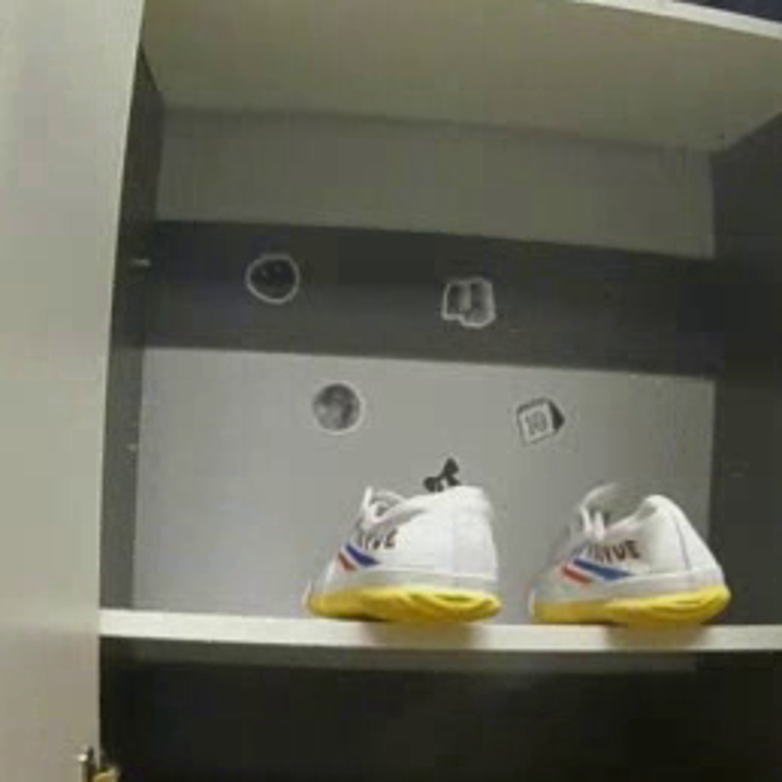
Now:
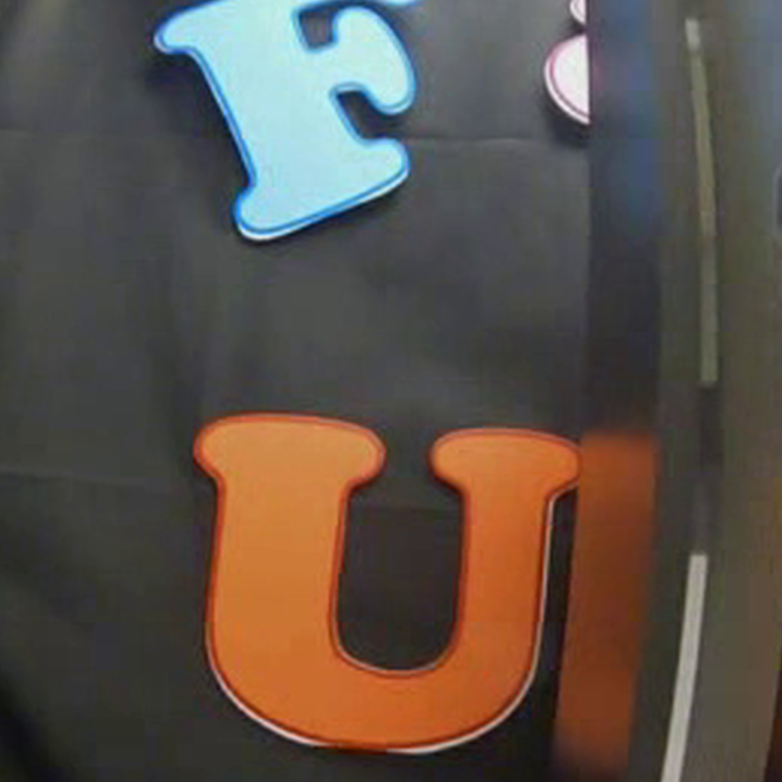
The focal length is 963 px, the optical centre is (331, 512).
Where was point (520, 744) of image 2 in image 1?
hidden
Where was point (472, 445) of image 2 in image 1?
hidden
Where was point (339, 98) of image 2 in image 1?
hidden
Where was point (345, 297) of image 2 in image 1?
out of view
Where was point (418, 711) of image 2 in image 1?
hidden
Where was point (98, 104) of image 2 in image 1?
out of view
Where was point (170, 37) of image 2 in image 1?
out of view
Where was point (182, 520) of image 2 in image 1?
out of view
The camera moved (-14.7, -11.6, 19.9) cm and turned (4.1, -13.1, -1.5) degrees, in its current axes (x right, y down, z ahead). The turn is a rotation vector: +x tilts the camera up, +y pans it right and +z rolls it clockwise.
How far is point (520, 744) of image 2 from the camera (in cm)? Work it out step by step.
Match in image 1: hidden, so can't triangulate
Depth ≈ 74.8 cm
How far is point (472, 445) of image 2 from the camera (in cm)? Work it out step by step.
Match in image 1: hidden, so can't triangulate
Depth ≈ 77.6 cm
